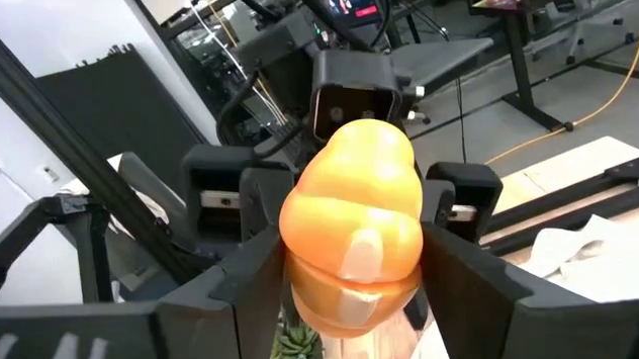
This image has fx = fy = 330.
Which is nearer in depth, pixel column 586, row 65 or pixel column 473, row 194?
pixel column 473, row 194

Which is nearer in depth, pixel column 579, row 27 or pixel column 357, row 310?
pixel column 357, row 310

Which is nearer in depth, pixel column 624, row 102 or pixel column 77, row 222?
pixel column 77, row 222

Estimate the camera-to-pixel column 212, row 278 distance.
roughly 2.7 inches

